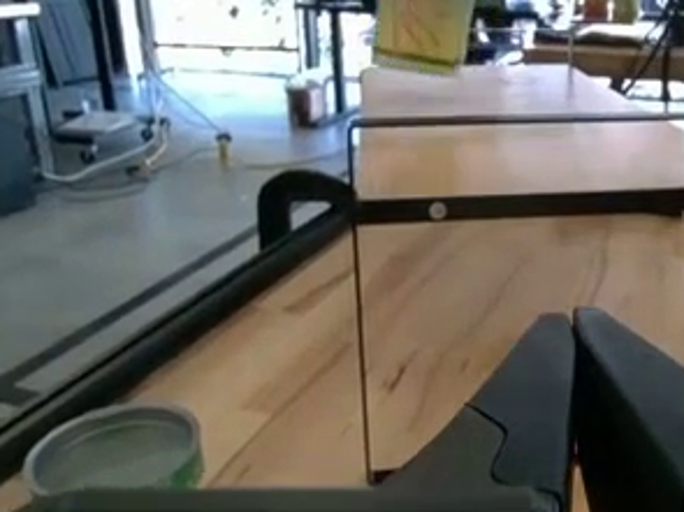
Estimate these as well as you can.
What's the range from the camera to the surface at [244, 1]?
Looks like 4.57 m.
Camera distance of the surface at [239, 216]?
Around 3.43 m.
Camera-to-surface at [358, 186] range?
I'd estimate 0.35 m.
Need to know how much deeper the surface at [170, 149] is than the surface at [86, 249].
Depth difference is 1.05 m.
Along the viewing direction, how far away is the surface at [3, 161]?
It's about 3.56 m away.
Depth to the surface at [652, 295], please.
0.55 m or so.
